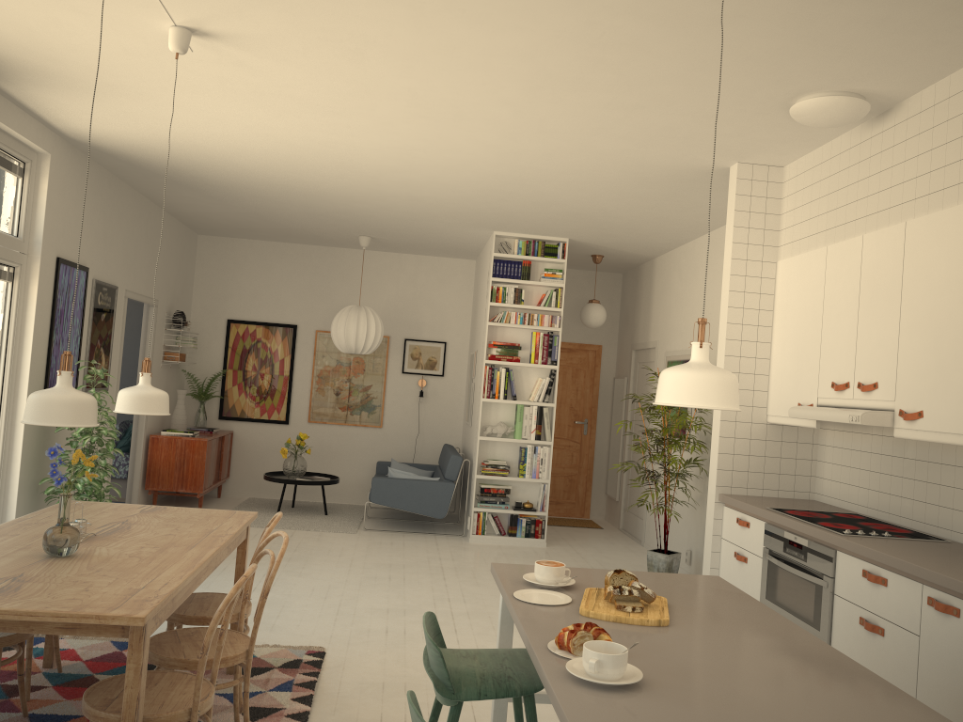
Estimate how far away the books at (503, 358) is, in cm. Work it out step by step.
Edges: (486, 357), (520, 359)
Real size ≈ 32.0 cm
Size in pixels = √((520 − 486)² + (359 − 357)²) = 34 px
Focal length ≈ 830 px
Distance from the camera = focal length × real size ÷ size in pixels = 830 × 32.0 ÷ 34 = 781.2 cm
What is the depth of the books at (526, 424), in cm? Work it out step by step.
Edges: (528, 405), (525, 439)
Real size ≈ 32.4 cm
Size in pixels = √((528 − 525)² + (439 − 405)²) = 34 px
Distance from the camera = focal length × real size ÷ size in pixels = 830 × 32.4 ÷ 34 = 790.9 cm
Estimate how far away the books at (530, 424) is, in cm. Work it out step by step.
Edges: (530, 406), (529, 439)
Real size ≈ 31.4 cm
Size in pixels = √((530 − 529)² + (439 − 406)²) = 33 px
Distance from the camera = focal length × real size ÷ size in pixels = 830 × 31.4 ÷ 33 = 789.8 cm
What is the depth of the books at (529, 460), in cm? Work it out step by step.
Edges: (530, 445), (528, 478)
Real size ≈ 31.8 cm
Size in pixels = √((530 − 528)² + (478 − 445)²) = 33 px
Distance from the camera = focal length × real size ÷ size in pixels = 830 × 31.8 ÷ 33 = 799.8 cm
